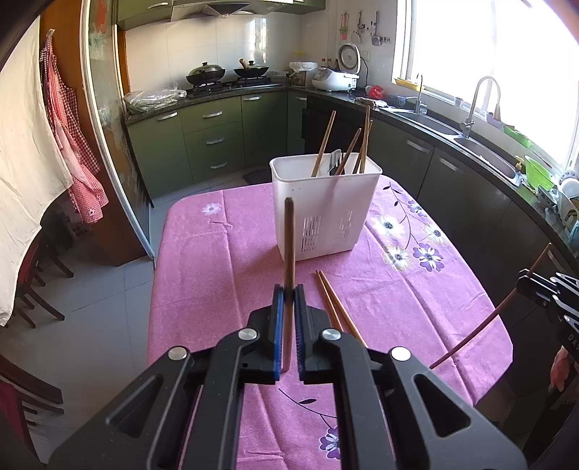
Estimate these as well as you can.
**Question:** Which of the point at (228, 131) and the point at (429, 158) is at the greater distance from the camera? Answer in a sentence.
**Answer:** Between the point at (228, 131) and the point at (429, 158), the one lying at greater depth is the point at (228, 131).

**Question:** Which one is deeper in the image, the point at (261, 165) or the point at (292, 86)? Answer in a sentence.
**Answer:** Of the pair the point at (292, 86) and the point at (261, 165), the one farther out is the point at (261, 165).

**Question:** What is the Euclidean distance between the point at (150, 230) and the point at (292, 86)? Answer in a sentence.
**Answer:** Going straight from the point at (150, 230) to the point at (292, 86) covers 5.2 feet.

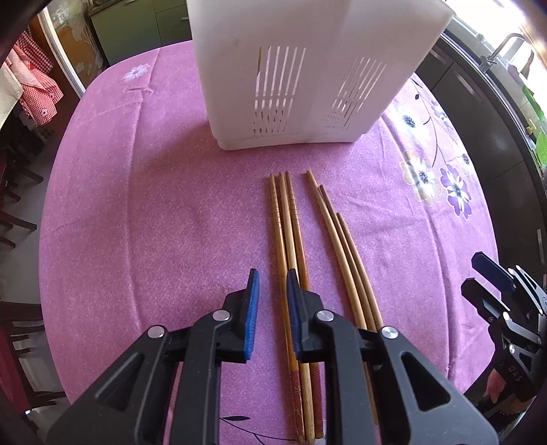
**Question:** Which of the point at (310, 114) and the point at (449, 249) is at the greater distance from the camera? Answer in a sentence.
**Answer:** Between the point at (310, 114) and the point at (449, 249), the one lying at greater depth is the point at (449, 249).

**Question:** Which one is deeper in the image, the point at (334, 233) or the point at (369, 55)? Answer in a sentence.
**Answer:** Of the pair the point at (369, 55) and the point at (334, 233), the one farther out is the point at (334, 233).

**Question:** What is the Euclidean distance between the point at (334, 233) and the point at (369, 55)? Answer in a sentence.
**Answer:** Going straight from the point at (334, 233) to the point at (369, 55) covers 0.4 feet.

